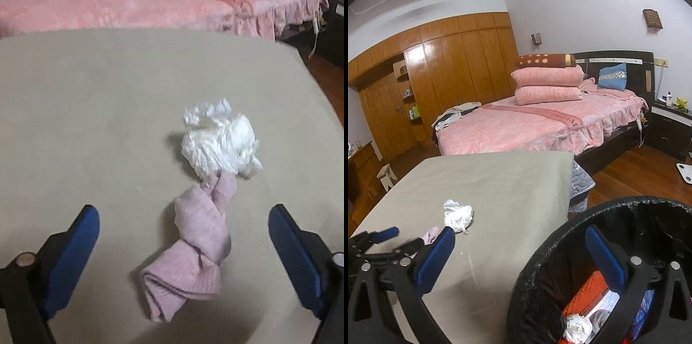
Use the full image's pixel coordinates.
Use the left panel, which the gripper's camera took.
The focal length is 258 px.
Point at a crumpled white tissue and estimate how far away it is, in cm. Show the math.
Pixel: (220, 140)
Edge pixels: (180, 146), (255, 136)
Size in the image = sqrt((255 - 180)**2 + (146 - 136)**2) = 76 px
True size ~ 5.8 cm
Depth = focal length * true size / size in the image = 258 * 5.8 / 76 = 19.7 cm
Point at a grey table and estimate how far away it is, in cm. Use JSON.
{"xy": [57, 119], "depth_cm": 22.6}
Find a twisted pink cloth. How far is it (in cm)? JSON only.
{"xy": [195, 253], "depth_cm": 13.2}
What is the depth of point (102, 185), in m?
0.181
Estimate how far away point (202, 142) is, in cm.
18.5
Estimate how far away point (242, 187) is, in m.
0.190
